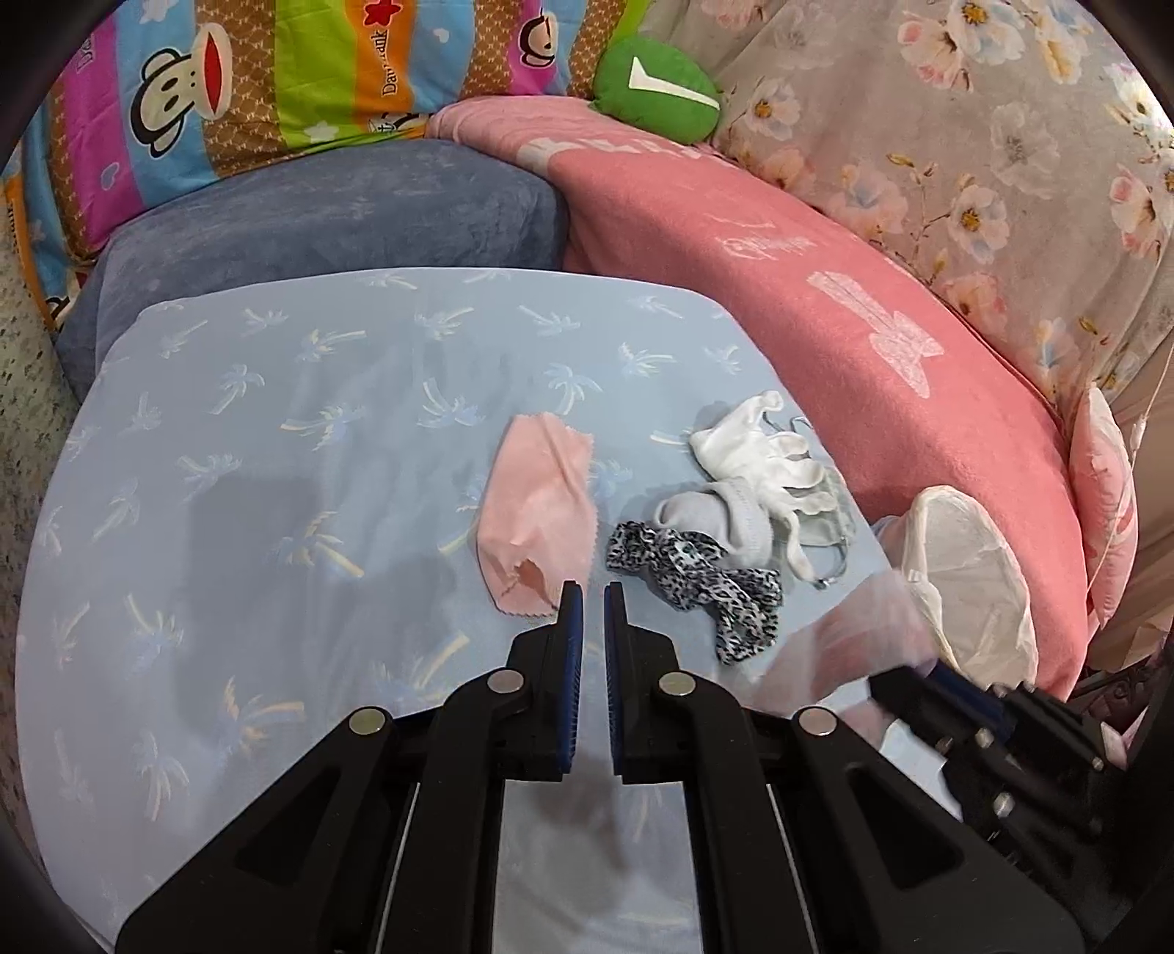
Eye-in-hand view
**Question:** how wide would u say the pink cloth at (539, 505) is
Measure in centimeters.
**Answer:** 6.7 centimeters wide.

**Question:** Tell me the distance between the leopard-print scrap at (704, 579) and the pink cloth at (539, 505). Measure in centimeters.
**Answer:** I get 9.6 centimeters.

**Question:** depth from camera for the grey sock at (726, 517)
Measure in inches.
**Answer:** I'd estimate 9.2 inches.

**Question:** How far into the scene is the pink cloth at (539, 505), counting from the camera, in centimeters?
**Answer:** Looks like 24.5 centimeters.

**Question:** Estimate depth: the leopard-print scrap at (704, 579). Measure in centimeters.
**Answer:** That's 22.4 centimeters.

